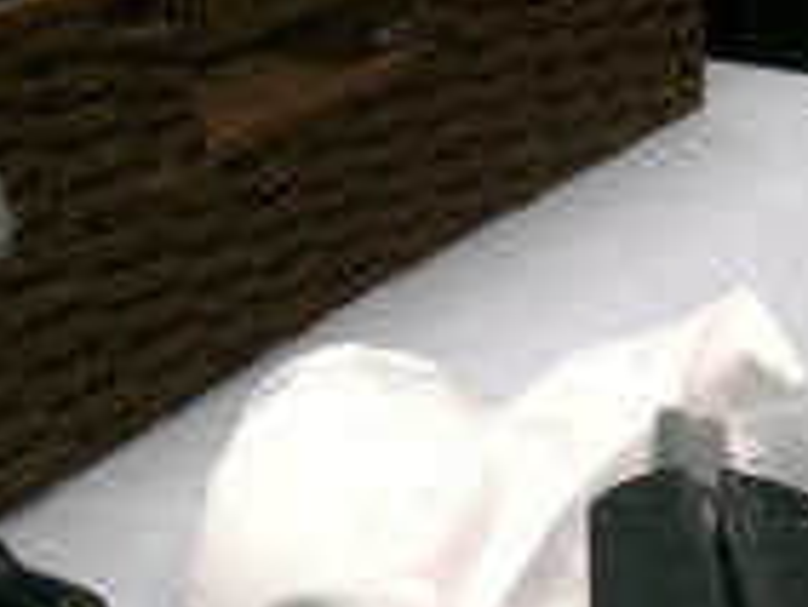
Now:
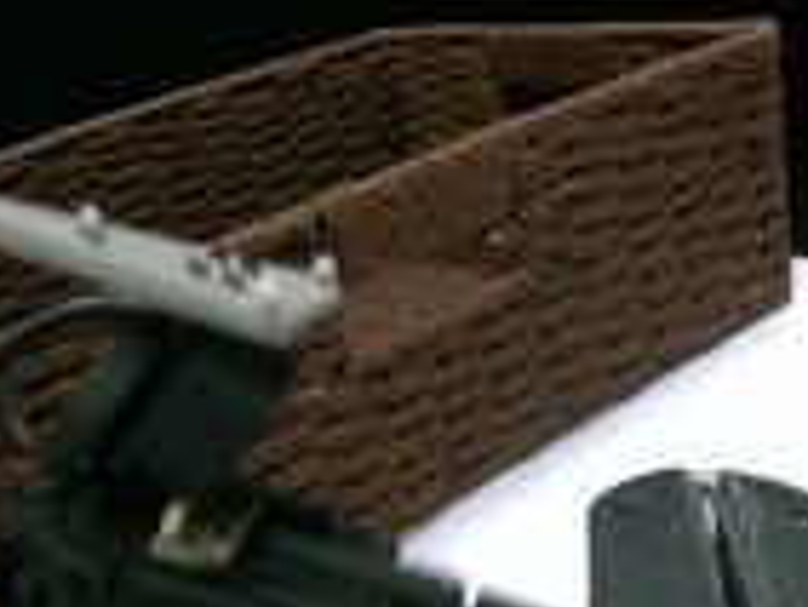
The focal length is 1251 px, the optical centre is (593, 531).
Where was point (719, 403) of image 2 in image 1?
[626, 215]
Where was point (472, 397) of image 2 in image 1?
[350, 195]
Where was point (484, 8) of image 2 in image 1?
out of view
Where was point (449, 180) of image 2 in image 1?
out of view
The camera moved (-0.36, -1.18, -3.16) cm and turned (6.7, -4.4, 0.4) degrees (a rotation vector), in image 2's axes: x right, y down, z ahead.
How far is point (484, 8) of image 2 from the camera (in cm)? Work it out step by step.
In image 1: out of view, so can't triangulate
Depth by eye ≈ 119.6 cm
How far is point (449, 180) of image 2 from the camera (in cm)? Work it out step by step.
In image 1: out of view, so can't triangulate
Depth by eye ≈ 40.6 cm
